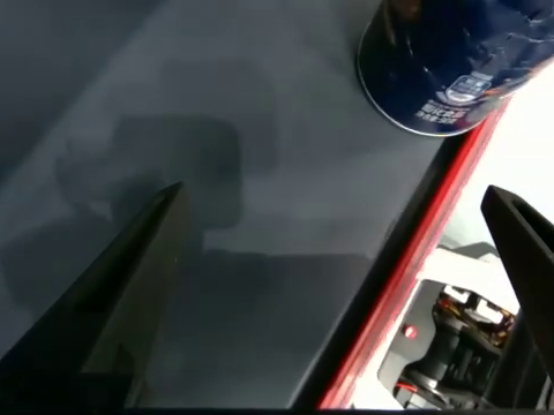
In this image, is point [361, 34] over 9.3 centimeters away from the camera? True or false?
true

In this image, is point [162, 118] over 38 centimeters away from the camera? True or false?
false

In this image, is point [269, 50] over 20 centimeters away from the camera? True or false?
false

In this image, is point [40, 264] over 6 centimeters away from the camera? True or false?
true

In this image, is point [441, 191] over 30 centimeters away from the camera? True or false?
false

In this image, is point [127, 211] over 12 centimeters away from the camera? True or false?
true

